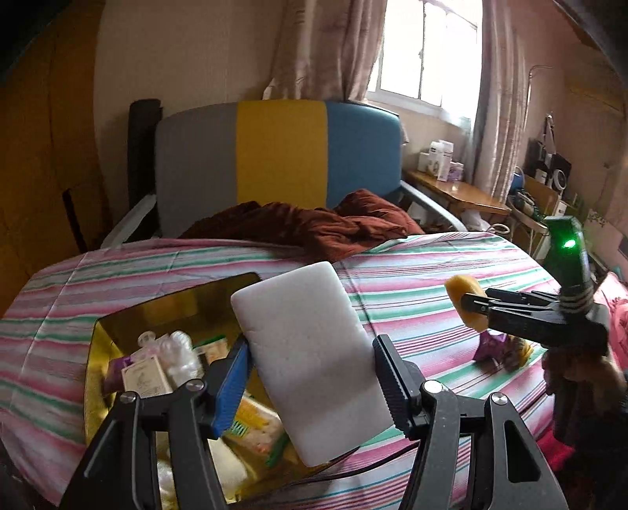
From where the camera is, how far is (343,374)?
10.4 cm

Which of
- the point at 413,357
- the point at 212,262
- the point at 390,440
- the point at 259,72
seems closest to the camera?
the point at 390,440

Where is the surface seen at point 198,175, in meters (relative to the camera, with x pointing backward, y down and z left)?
(-0.856, -0.412, 0.471)

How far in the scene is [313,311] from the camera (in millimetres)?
115

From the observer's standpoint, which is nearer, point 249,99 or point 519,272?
point 519,272

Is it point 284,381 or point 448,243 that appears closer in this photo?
point 284,381

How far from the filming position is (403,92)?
3.583 ft

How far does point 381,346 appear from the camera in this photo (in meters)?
0.10

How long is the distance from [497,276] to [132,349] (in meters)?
0.79

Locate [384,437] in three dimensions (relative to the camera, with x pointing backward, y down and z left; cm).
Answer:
(-21.2, 17.9, -7.9)

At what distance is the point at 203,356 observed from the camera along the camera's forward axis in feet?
0.87

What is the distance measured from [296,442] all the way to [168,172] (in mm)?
1073

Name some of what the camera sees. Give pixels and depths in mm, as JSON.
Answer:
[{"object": "wooden desk", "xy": [454, 191], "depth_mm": 1038}, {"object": "white sponge block", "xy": [310, 360], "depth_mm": 105}, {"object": "striped sheet", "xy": [411, 267], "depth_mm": 489}, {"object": "rumpled brown blanket", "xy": [305, 223], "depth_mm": 472}, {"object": "gold-lined box", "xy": [130, 313], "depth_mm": 278}, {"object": "purple packet", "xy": [491, 348], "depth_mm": 283}]

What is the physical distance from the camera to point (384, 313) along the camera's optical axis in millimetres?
373

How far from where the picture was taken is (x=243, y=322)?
0.360 ft

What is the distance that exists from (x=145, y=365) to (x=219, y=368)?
0.673 ft

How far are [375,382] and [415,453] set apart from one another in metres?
0.19

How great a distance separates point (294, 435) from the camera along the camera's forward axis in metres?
0.09
